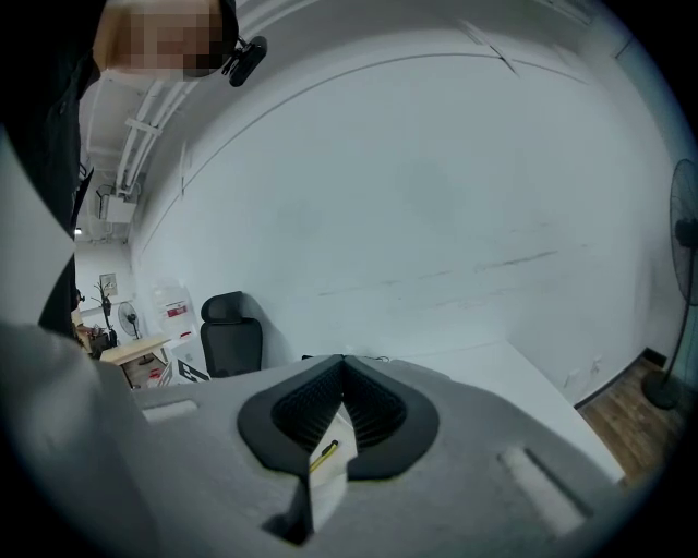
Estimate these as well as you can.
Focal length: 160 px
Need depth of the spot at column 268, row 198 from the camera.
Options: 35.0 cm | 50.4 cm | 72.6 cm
72.6 cm
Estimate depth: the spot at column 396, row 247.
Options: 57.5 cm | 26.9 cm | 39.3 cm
57.5 cm
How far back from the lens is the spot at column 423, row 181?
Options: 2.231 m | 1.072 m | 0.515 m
0.515 m
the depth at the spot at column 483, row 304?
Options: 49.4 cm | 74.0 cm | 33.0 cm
49.4 cm
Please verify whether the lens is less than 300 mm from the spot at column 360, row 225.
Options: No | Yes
No
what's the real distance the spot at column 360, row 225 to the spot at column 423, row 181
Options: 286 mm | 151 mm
286 mm
